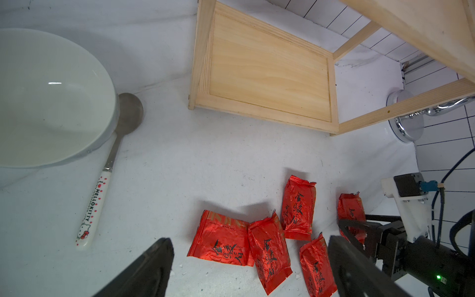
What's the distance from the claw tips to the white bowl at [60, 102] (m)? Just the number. 0.259
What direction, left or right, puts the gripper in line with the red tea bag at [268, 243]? right
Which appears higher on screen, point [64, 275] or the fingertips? the fingertips
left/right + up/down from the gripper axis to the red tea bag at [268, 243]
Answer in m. right: 0.033 / down: 0.131
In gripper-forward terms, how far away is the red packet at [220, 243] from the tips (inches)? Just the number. 3.3
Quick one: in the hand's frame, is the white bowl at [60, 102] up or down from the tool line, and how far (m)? up: 0.045
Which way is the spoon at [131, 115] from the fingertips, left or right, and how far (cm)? left: 14.6
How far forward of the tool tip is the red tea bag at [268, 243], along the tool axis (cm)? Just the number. 9.2
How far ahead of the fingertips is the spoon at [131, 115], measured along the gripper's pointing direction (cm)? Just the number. 14.7
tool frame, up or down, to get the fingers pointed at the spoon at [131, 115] up
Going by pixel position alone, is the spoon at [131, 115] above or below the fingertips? above
